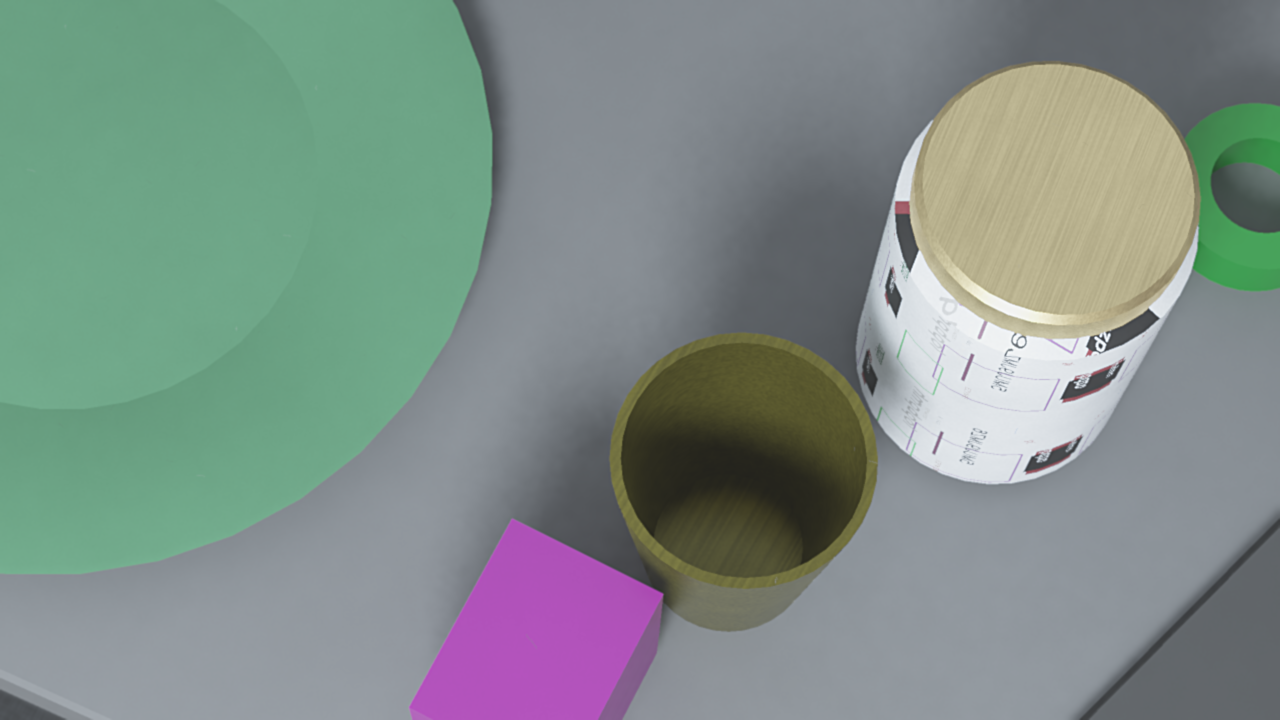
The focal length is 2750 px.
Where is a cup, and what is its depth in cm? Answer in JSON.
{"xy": [741, 475], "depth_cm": 82.9}
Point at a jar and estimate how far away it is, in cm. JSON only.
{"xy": [1025, 269], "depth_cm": 71.1}
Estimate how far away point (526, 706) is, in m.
0.739
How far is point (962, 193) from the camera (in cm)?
71.8
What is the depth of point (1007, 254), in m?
0.712
